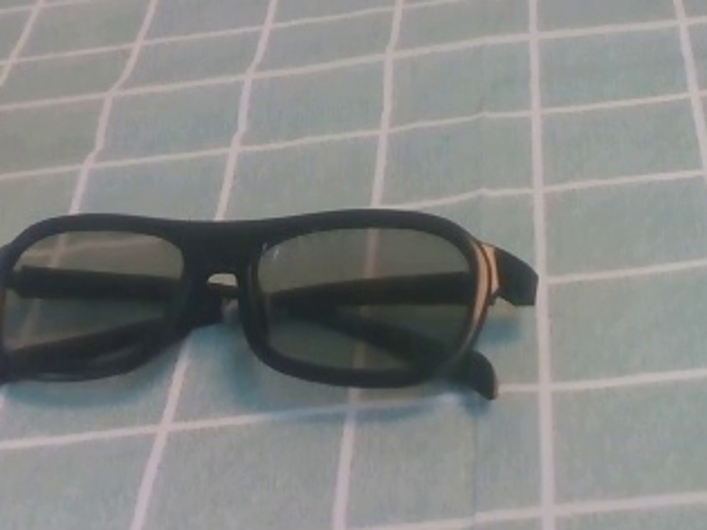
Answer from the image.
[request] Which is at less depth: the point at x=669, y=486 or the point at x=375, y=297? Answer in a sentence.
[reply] That would be the point at x=669, y=486.
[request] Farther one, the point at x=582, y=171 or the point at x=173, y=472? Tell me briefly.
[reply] Farther: the point at x=582, y=171
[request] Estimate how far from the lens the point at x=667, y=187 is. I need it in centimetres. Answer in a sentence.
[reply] I'd estimate 38.7 cm.
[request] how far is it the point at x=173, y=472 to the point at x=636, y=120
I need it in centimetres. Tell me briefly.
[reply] Around 18.0 cm, point to point.
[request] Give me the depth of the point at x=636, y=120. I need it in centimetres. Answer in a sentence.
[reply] That's 41.6 cm.
